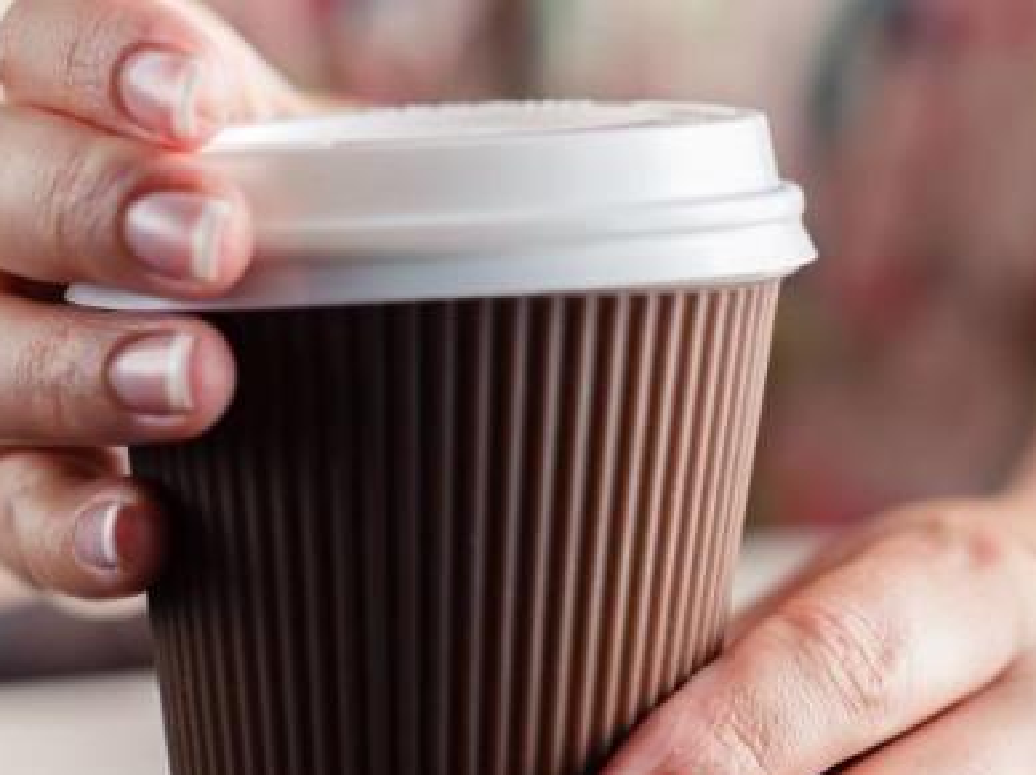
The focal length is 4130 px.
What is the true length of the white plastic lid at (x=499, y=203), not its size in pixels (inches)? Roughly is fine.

4 inches

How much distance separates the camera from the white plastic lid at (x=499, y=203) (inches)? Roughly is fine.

20 inches

